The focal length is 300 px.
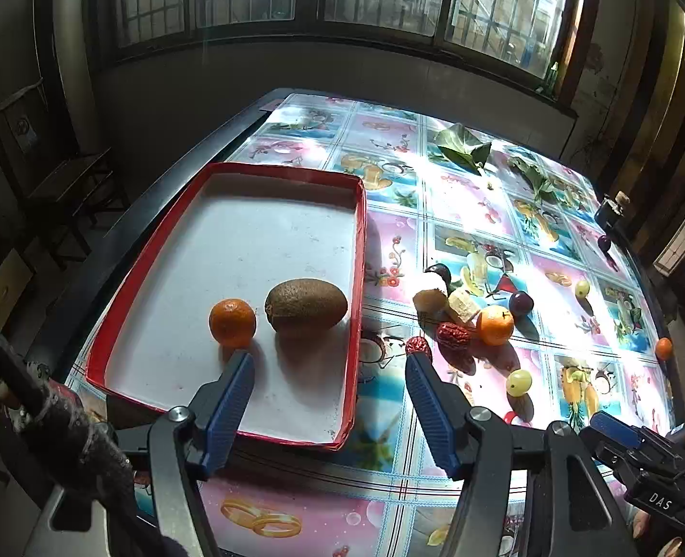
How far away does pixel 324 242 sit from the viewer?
0.298m

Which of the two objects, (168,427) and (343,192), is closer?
(168,427)

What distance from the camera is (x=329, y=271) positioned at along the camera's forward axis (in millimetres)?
275

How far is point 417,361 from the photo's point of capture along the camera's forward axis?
10.3 centimetres

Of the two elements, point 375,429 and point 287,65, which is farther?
point 287,65

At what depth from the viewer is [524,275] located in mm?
308

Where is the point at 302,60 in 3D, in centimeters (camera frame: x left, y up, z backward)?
(16.7, 97.6, -105.7)

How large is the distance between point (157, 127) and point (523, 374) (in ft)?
6.138

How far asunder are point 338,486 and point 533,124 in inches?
61.92

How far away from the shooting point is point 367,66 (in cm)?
105.2

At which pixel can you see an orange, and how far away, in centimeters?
(232,323), 19.8 centimeters

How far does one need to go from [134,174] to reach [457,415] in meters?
2.158

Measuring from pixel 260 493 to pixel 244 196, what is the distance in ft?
1.007

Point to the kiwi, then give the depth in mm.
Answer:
(305, 304), 207 mm

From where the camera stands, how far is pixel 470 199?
1.279 ft

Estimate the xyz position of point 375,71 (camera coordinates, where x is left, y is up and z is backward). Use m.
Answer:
(-0.153, 0.904, -1.064)

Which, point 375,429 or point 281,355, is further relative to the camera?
point 281,355

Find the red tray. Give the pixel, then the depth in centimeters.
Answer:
(360, 259), 25.8 centimeters

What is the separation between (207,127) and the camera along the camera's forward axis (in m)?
1.318

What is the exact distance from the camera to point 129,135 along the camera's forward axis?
130.4cm
